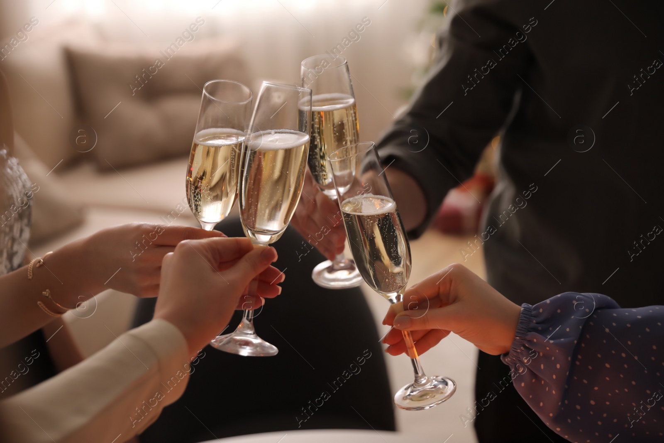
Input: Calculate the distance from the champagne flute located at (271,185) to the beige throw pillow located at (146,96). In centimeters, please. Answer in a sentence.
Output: Measured in 3D, the distance from the champagne flute located at (271,185) to the beige throw pillow located at (146,96) is 143.9 centimeters.
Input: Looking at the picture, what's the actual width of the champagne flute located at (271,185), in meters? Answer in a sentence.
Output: The champagne flute located at (271,185) measures 0.050 meters across.
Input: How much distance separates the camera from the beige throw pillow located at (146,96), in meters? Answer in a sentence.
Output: The beige throw pillow located at (146,96) has a depth from the camera of 2.031 meters.
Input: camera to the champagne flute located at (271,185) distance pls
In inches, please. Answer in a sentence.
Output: The estimated depth of the champagne flute located at (271,185) from the camera is 26.7 inches.
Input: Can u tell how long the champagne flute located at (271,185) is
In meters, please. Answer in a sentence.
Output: The estimated length of the champagne flute located at (271,185) is 0.226 meters.
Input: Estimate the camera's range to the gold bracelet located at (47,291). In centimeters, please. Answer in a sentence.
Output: The gold bracelet located at (47,291) lies at roughly 74.5 centimeters from the camera.
